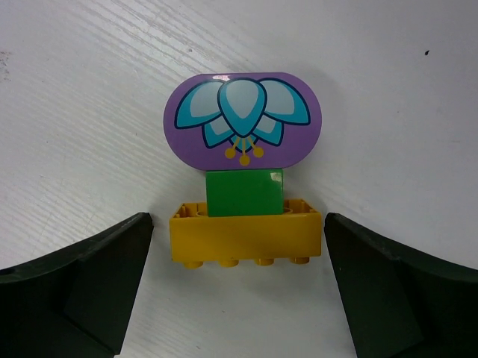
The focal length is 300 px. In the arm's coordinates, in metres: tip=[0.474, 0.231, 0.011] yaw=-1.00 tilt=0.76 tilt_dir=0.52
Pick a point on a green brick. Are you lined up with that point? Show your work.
Green brick: at (237, 193)
Going straight down, the gripper lands at: (236, 218)
Offset right in the image: about -0.001 m
Offset up in the image: about 0.017 m
Image right, in the arm's axes = (cos(yaw), sin(yaw)) = (cos(-1.00), sin(-1.00)) = (0.540, -0.841)
Image up, in the arm's axes = (-sin(yaw), cos(yaw)) = (0.841, 0.540)
Move = offset right * image right + offset up * image up = -0.001 * (0.540, -0.841) + 0.017 * (0.841, 0.540) = (0.014, 0.010) m
Target = tip + move = (0.474, 0.231) + (0.014, 0.010) = (0.488, 0.241) m
Length of the move = sqrt(0.014^2 + 0.010^2) = 0.017 m
Lined up (within 0.02 m)? 0.017 < 0.02, so yes
